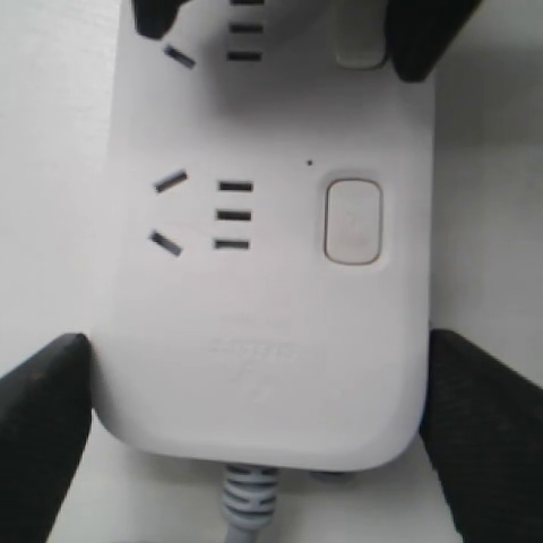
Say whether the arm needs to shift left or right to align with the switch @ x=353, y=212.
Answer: right
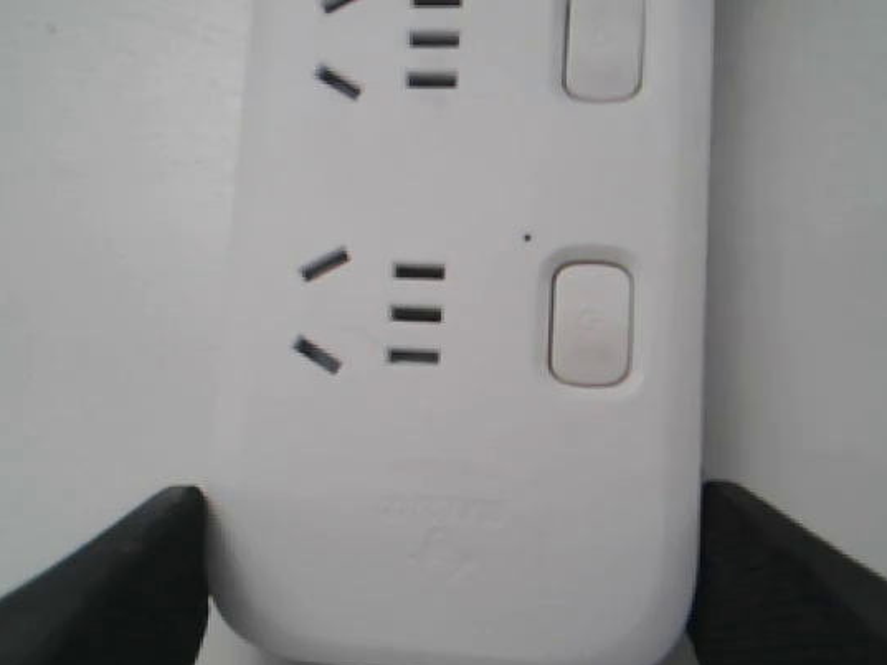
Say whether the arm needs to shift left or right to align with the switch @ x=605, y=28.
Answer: right
